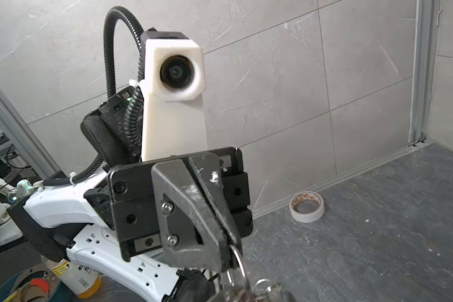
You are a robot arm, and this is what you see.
object width the tape roll at 307,196 - 9.2 centimetres
the tape roll at 307,196 camera distance - 71.0 centimetres
